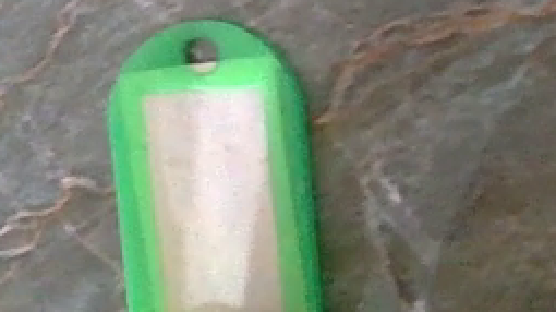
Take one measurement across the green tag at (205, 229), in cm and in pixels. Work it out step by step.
Real span: about 2.3 cm
Edges: (120, 238), (316, 218)
Span in pixels = sqrt((316 - 120)^2 + (238 - 218)^2) = 197 px
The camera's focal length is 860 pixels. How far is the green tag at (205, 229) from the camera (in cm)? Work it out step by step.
Depth = focal length * real span / span in pixels = 860 * 2.3 / 197 = 10.0 cm
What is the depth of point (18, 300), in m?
0.106
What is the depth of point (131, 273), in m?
0.097
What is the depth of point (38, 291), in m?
0.105
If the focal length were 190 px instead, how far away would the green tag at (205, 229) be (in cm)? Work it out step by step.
Depth = focal length * real span / span in pixels = 190 * 2.3 / 197 = 2.2 cm
